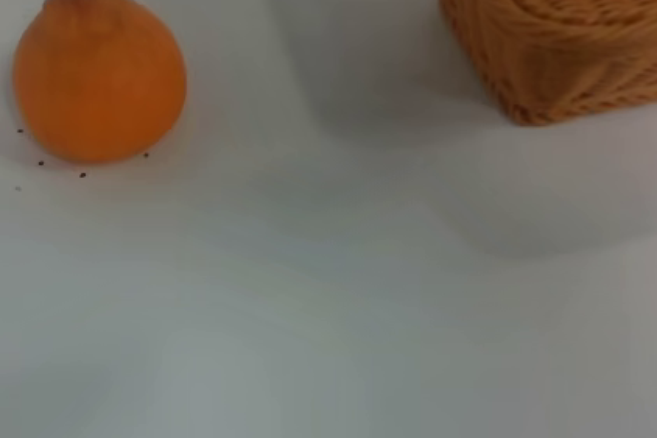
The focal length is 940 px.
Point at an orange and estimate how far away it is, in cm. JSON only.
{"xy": [98, 74], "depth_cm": 42.4}
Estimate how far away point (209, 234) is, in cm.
44.8
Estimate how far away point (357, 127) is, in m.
0.478
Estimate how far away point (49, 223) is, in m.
0.457
